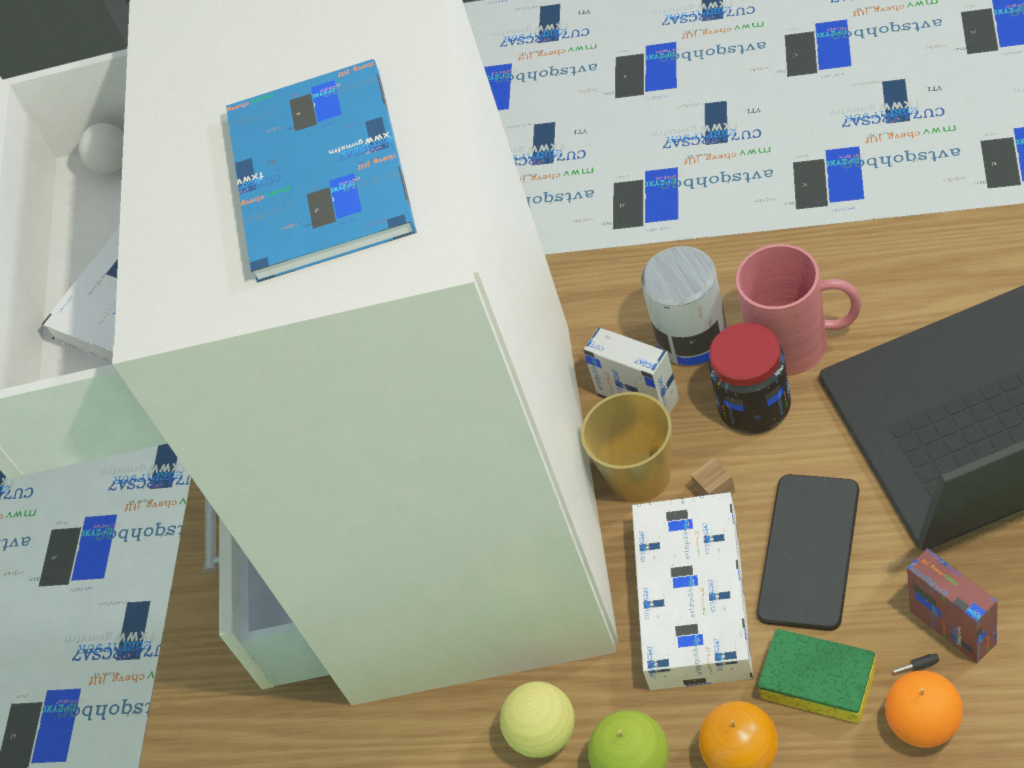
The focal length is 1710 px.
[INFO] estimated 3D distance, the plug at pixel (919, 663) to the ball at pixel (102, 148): 0.83 meters.
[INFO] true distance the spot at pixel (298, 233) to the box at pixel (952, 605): 0.66 meters.
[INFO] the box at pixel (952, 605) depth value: 1.45 meters.
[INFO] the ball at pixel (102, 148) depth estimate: 1.44 meters.
